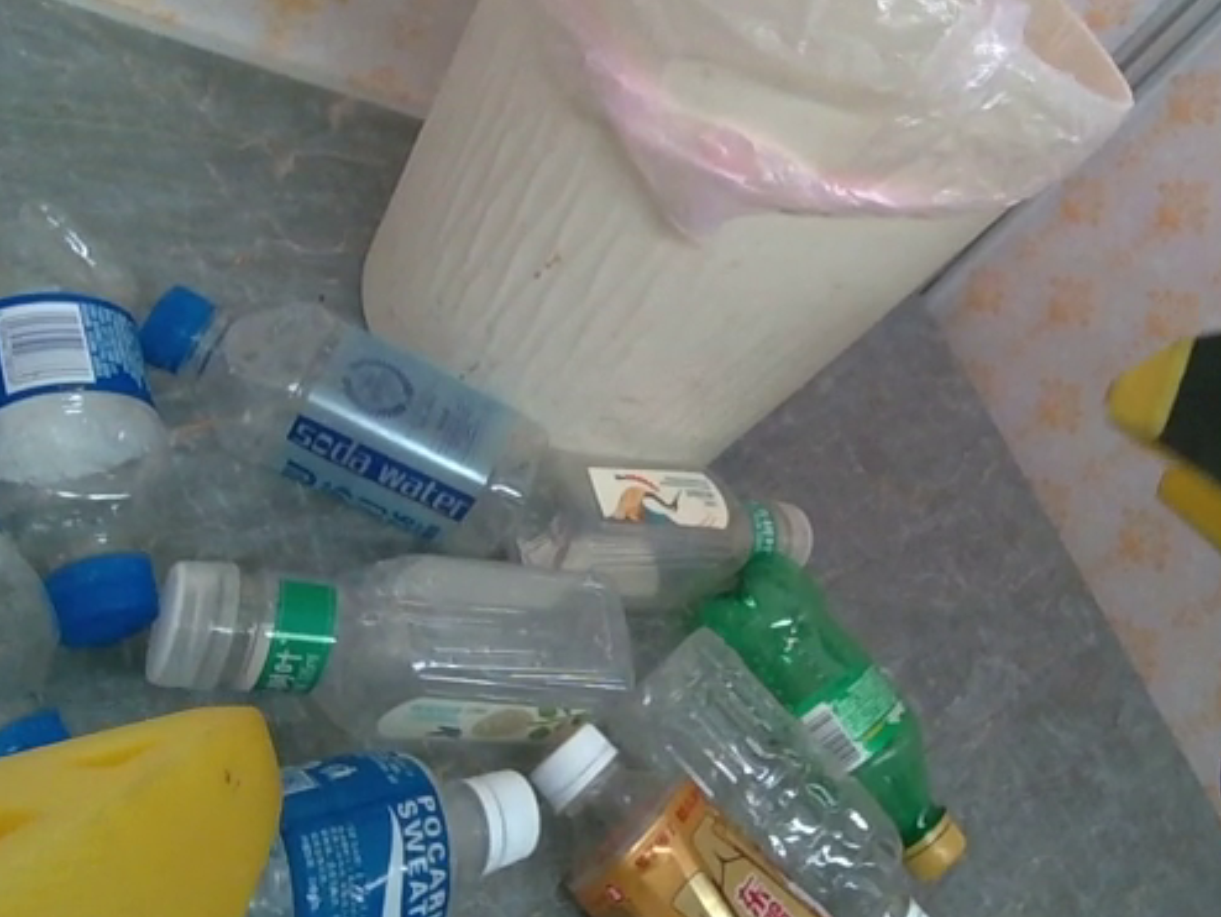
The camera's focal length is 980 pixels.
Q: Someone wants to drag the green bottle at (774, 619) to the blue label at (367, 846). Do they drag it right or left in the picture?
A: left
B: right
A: A
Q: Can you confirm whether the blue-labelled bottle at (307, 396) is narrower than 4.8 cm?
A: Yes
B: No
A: B
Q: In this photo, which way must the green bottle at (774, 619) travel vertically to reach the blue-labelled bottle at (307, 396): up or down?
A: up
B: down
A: A
